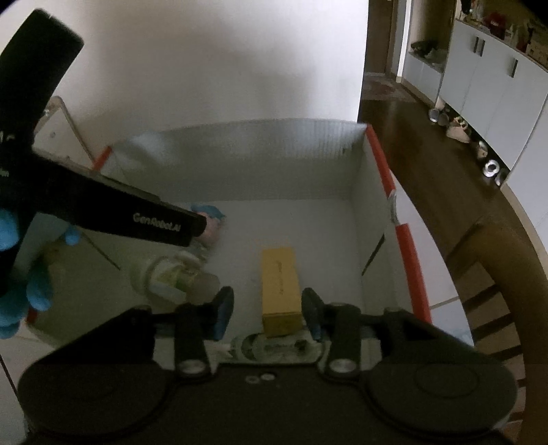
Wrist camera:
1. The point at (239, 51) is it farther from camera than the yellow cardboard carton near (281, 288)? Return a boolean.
True
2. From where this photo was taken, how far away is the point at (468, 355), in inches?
2.0
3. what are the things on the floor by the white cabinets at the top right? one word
shoes
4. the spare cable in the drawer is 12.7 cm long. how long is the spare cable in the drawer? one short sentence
the spare cable is 12.7 cm long.
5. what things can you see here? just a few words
white bin, yellow block, black gripper, robot arm, cabinets, shoes, wooden chair
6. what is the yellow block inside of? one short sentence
the yellow block is inside the white bin with red edges.
